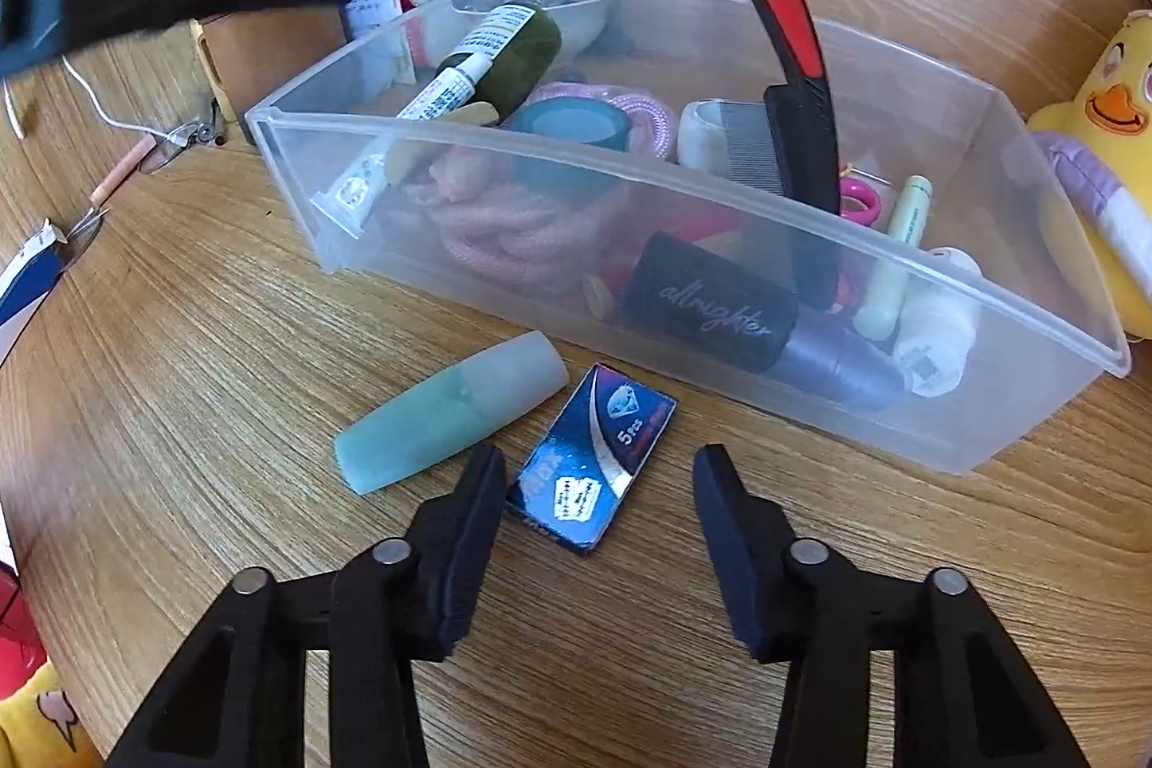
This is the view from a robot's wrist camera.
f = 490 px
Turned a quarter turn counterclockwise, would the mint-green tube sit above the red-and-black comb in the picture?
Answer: no
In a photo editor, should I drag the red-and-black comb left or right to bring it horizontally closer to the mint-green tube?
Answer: left
